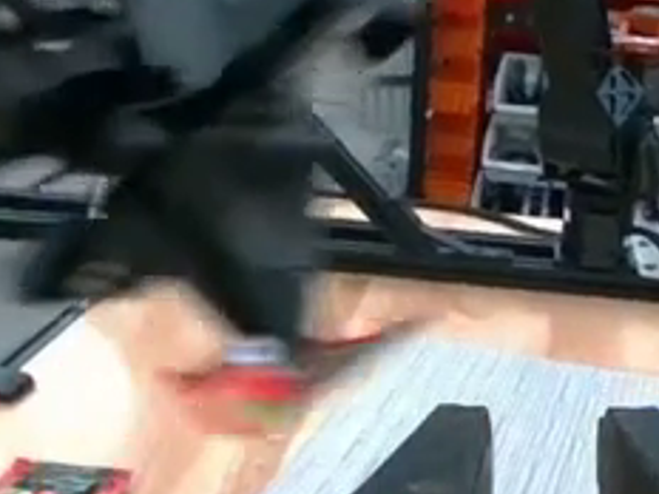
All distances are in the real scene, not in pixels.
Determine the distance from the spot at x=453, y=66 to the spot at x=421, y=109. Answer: 15 cm
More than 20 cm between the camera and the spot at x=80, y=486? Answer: yes
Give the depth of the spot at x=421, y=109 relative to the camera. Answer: 266 cm
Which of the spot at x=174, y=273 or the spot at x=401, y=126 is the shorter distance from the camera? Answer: the spot at x=174, y=273
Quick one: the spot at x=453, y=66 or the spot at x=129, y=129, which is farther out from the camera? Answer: the spot at x=453, y=66
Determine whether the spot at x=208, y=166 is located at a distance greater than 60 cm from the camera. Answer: no
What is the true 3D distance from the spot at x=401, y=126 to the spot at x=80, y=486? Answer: 238 cm
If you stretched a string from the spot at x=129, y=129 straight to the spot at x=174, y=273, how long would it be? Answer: 5 cm
